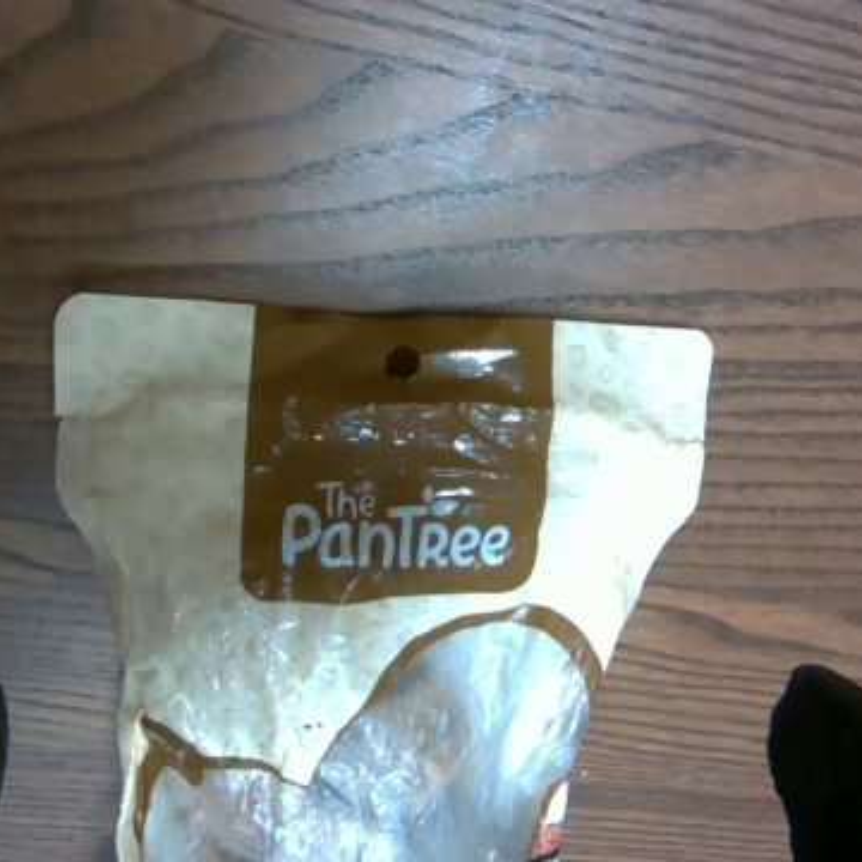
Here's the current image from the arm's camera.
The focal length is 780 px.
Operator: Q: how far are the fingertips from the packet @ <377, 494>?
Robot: About 80 millimeters from the packet @ <377, 494>.
